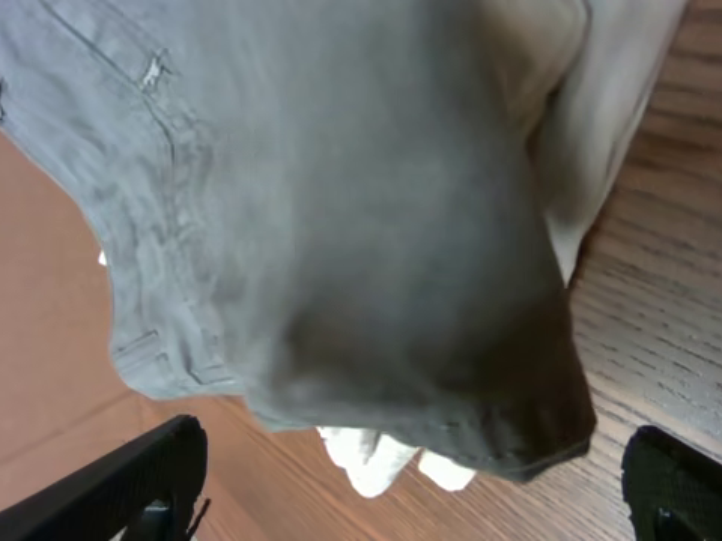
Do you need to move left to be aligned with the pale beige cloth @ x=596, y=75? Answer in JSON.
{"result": false}

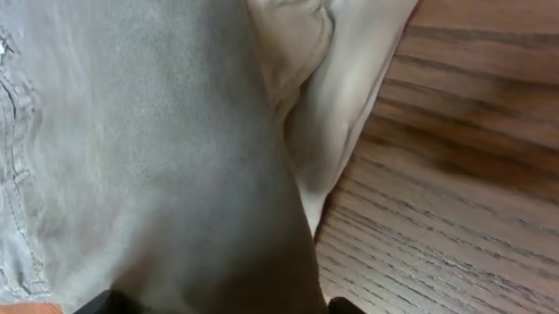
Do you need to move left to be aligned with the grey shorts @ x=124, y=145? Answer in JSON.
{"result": true}

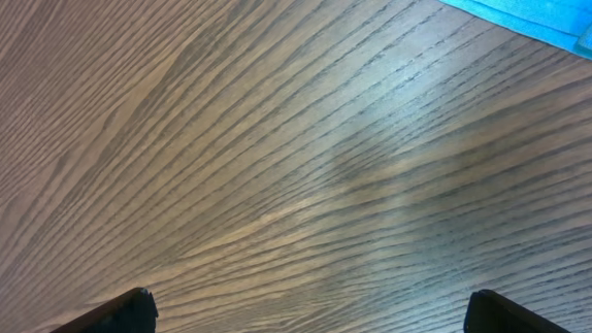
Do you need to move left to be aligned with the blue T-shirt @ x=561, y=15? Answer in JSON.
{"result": false}

